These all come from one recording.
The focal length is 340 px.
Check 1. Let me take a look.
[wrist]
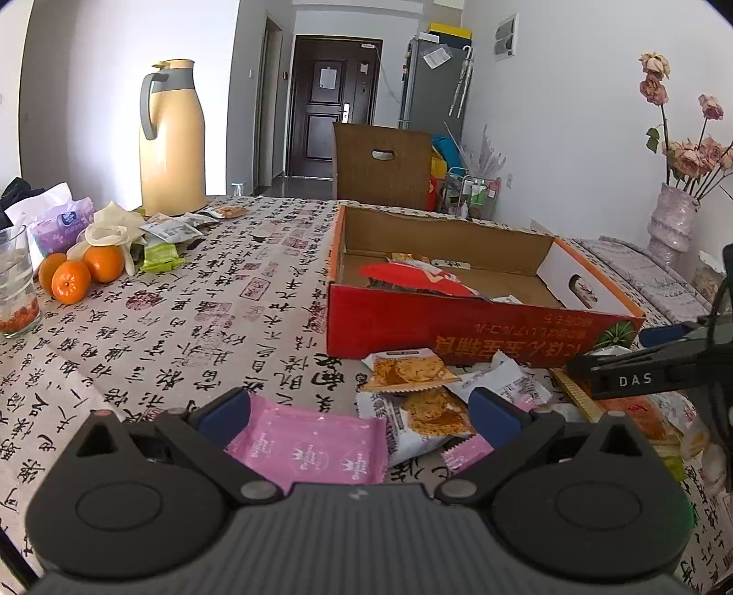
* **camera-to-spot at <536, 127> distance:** 147.3 cm
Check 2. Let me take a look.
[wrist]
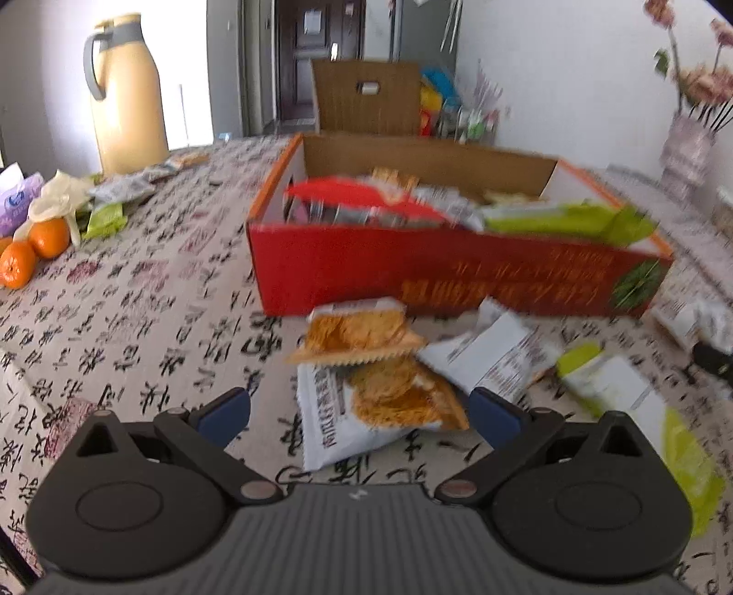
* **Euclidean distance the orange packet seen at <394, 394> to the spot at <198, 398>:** 10.7 cm
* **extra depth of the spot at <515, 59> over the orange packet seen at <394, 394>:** 123.0 cm
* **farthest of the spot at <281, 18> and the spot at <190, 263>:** the spot at <281, 18>
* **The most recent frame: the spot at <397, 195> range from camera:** 17.0 cm
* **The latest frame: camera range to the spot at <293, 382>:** 18.4 cm
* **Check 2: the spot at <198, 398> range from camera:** 17.0 cm
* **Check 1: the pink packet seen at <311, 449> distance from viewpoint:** 18.2 cm
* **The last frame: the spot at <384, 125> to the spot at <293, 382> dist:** 111.9 cm
